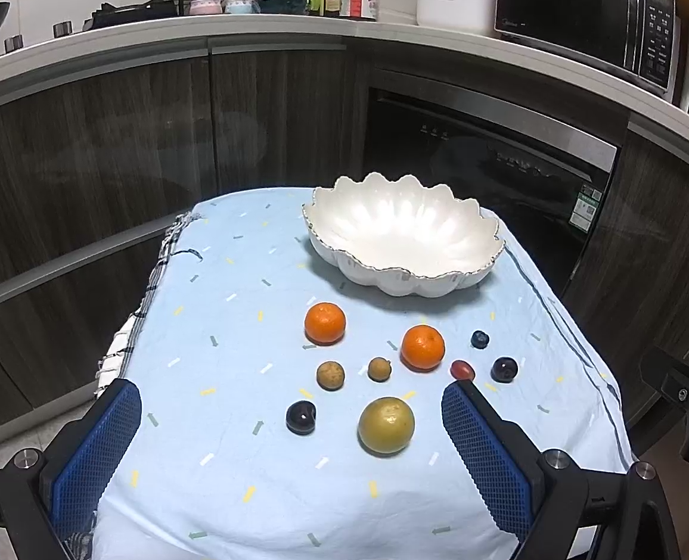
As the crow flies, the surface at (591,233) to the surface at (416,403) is 51.0 cm.
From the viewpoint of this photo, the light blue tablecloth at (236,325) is 39.6 cm away.
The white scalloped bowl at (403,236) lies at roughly 57.9 cm from the camera.
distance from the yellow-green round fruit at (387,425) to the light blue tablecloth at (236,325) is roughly 20.7 cm
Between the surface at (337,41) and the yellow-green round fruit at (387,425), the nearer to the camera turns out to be the yellow-green round fruit at (387,425).
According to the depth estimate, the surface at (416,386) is 35.6 cm from the camera.
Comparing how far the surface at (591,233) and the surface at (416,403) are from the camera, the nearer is the surface at (416,403).
